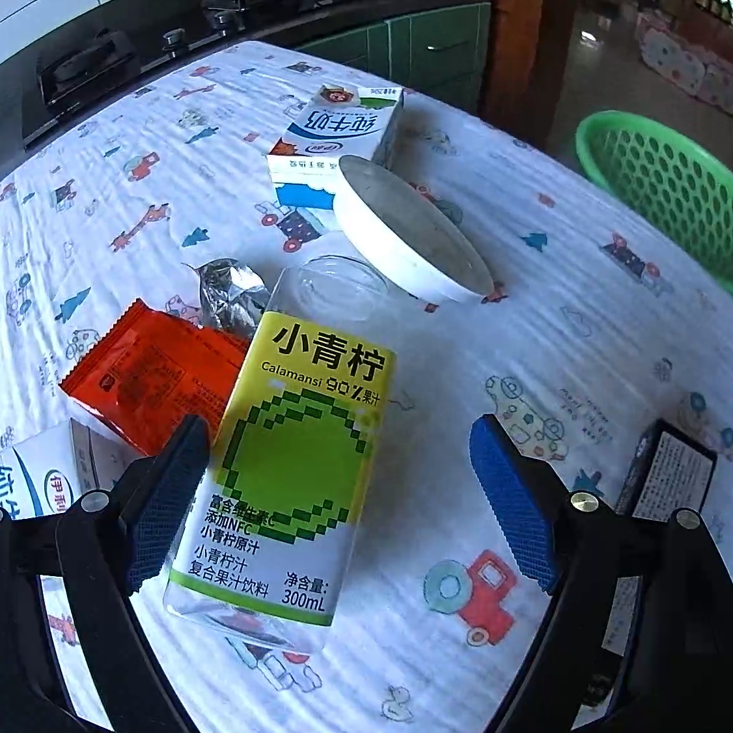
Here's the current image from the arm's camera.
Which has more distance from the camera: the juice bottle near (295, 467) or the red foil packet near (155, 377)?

The red foil packet.

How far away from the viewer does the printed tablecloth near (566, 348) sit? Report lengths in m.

0.179 m.

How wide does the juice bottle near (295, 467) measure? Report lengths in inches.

1.9 in.

